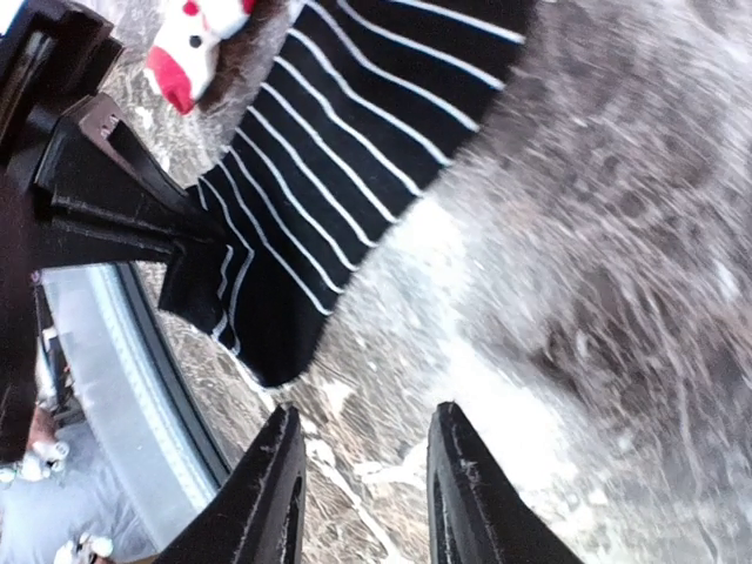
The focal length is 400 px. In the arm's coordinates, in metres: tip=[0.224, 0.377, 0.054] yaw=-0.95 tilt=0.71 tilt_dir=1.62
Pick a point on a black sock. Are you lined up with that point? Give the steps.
Black sock: at (377, 87)
Spot straight below the gripper: (458, 356)
Gap right in the picture ≈ -0.026 m
Gap up in the picture ≈ 0.079 m
Picture right, in the arm's axes = (cos(yaw), sin(yaw)) = (cos(-0.95), sin(-0.95)) = (0.582, -0.813)
Picture up, in the arm's axes = (-sin(yaw), cos(yaw)) = (0.813, 0.582)
Move = gap right × picture right + gap up × picture up = -0.026 × (0.582, -0.813) + 0.079 × (0.813, 0.582) = (0.049, 0.067) m
New position = tip + move = (0.224, 0.377) + (0.049, 0.067) = (0.273, 0.444) m
Length of the move = √(0.049² + 0.067²) = 0.083 m
Lined up (within 0.02 m)? 0.083 ≥ 0.02, so no
